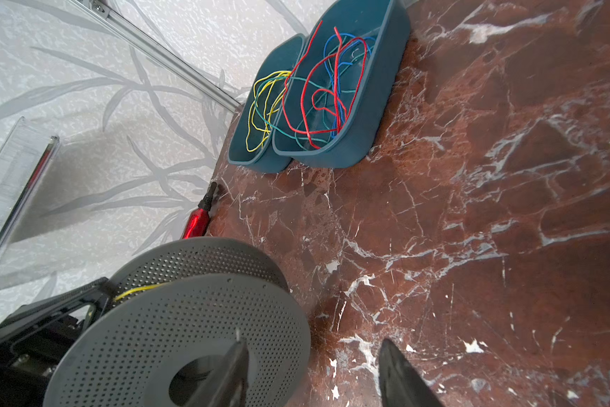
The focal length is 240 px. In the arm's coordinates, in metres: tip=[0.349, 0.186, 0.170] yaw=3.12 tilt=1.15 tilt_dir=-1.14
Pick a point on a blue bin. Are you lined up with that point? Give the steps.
Blue bin: pixel (341, 154)
Where the gripper would land, going straight down: (442, 349)
Offset right in the image ≈ -0.052 m
Offset up in the image ≈ 0.198 m
Image right, in the arm's axes = (cos(yaw), sin(yaw)) = (cos(3.12), sin(3.12)) = (-1.000, 0.022)
Image up, in the arm's axes = (-sin(yaw), cos(yaw)) = (-0.022, -1.000)
Move = offset right × image right + offset up × image up = -0.052 × (-1.000, 0.022) + 0.198 × (-0.022, -1.000) = (0.048, -0.199) m
New position = tip + move = (0.349, 0.186) + (0.048, -0.199) = (0.397, -0.013) m
Distance to move = √(0.048² + (-0.199)²) = 0.205 m
Lined up (within 0.02 m)? 0.205 ≥ 0.02, so no
